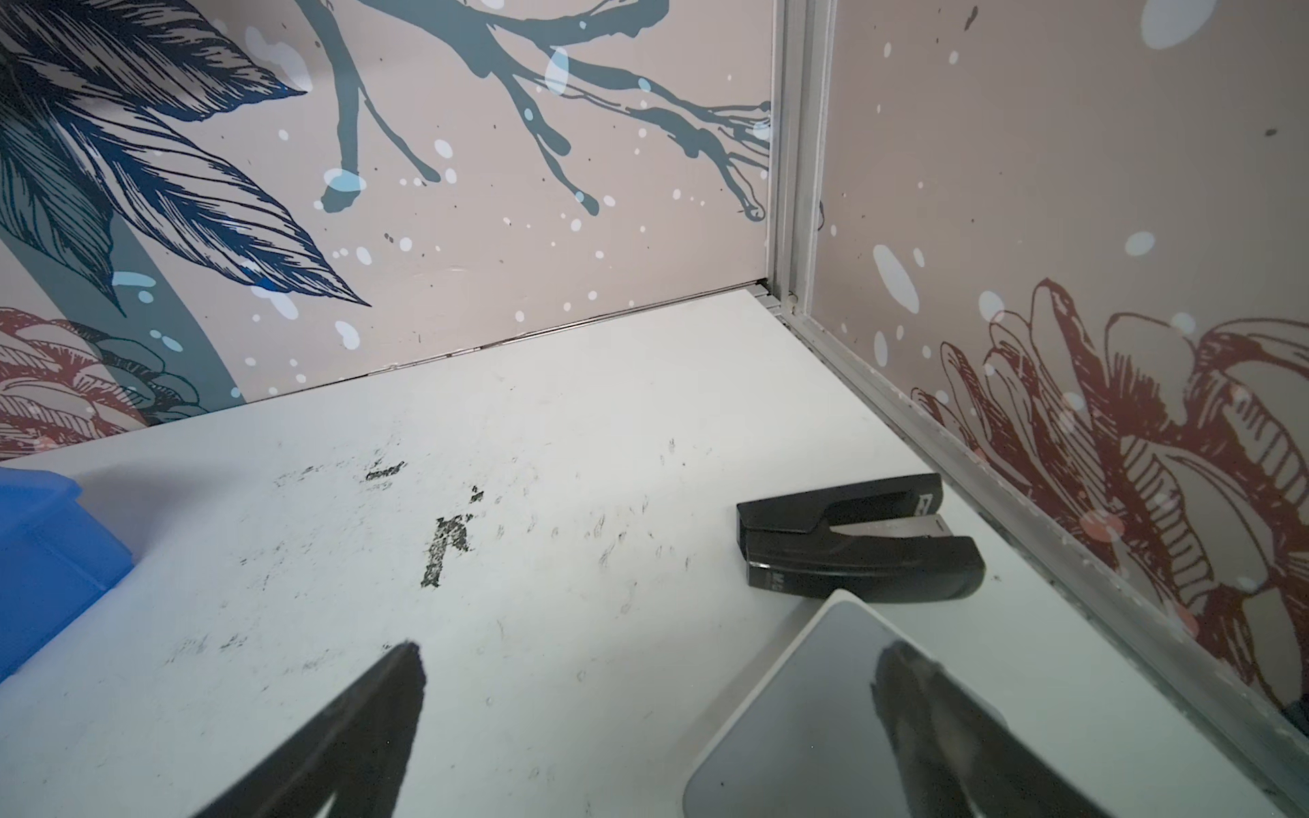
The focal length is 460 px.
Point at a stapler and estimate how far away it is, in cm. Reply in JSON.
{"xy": [897, 557], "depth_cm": 19.9}
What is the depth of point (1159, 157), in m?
0.195
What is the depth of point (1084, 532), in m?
0.267
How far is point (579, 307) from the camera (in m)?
0.495
